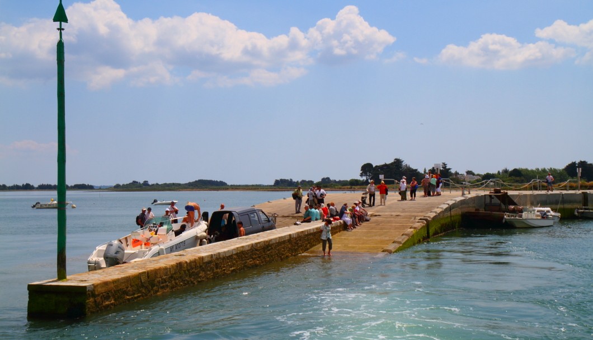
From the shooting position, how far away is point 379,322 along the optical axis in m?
10.9

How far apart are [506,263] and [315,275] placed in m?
7.94

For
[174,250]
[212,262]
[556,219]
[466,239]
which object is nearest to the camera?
[212,262]

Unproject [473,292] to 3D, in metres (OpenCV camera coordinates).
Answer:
(4.41, 3.06, 14.08)

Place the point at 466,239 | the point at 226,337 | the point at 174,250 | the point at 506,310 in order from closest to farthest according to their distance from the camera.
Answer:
1. the point at 226,337
2. the point at 506,310
3. the point at 174,250
4. the point at 466,239

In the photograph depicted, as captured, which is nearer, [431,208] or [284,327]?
[284,327]

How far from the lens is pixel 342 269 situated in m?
17.0

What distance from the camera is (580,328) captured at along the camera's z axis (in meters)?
10.9

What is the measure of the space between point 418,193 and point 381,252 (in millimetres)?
23334

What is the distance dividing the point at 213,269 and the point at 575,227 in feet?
105

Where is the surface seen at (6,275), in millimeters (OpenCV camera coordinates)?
(-10897, 3959, 21203)

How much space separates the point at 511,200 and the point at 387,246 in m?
22.4

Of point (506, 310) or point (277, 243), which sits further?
point (277, 243)

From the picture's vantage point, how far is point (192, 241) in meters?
18.4

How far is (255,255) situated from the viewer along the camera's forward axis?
1719 cm

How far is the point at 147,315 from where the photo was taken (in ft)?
36.4

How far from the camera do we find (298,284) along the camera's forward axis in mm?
14859

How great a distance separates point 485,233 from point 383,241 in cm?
1479

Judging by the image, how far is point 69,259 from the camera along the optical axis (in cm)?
2634

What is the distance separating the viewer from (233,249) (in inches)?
623

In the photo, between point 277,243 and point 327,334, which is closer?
point 327,334

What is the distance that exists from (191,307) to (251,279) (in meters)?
3.66

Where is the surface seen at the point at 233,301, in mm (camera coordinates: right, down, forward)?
(-1432, 2965, 12703)
